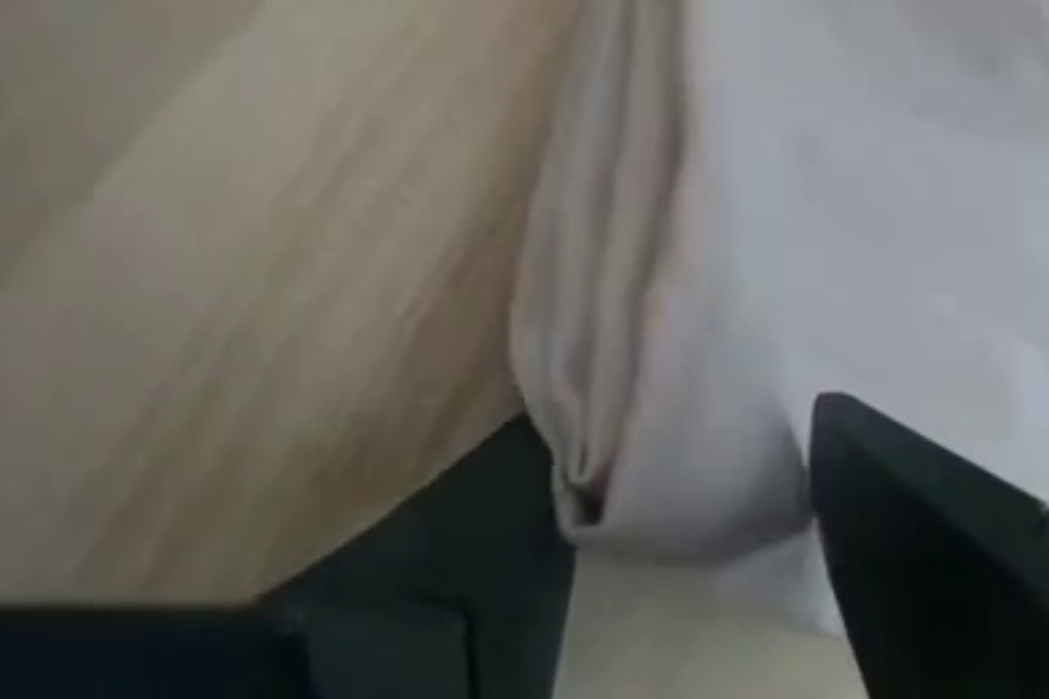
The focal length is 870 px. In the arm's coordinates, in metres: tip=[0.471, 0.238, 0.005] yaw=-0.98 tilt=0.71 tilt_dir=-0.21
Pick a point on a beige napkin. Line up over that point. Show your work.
Beige napkin: at (899, 197)
Spot straight below the gripper: (692, 451)
Gap right in the image ≈ 0.039 m
Gap up in the image ≈ 0.037 m
Image right, in the arm's axes = (cos(yaw), sin(yaw)) = (cos(-0.98), sin(-0.98)) = (0.557, -0.830)
Image up, in the arm's axes = (-sin(yaw), cos(yaw)) = (0.830, 0.557)
Move = gap right × image right + gap up × image up = 0.039 × (0.557, -0.830) + 0.037 × (0.830, 0.557) = (0.052, -0.012) m
Goal = tip + move = (0.471, 0.238) + (0.052, -0.012) = (0.523, 0.226) m
Distance to move = √(0.052² + (-0.012)²) = 0.053 m
Lined up before the move (within 0.02 m)? 0.053 ≥ 0.02, so no
